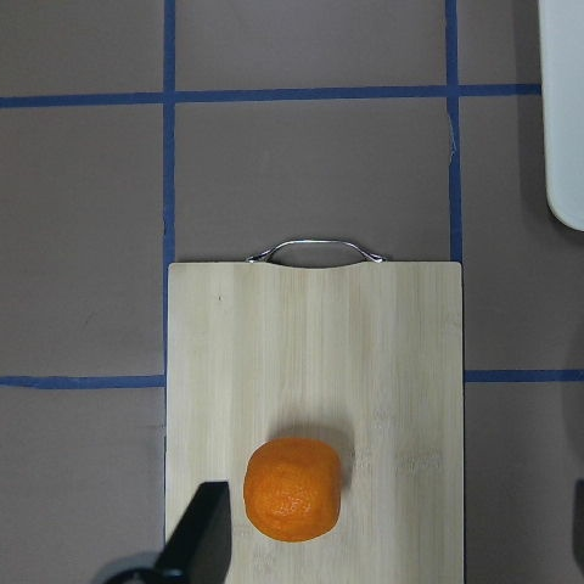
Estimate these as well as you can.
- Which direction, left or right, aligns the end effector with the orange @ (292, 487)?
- Relative to the gripper, the orange @ (292, 487) is on the left.
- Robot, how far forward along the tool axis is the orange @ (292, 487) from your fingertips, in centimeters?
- Ignoring sideways offset, the orange @ (292, 487) is ahead of the fingertips along the approach axis by 22.1cm.
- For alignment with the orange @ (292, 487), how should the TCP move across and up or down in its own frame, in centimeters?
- The sideways and vertical offset from the gripper's axis to the orange @ (292, 487) is 5.5cm left and 10.1cm down.
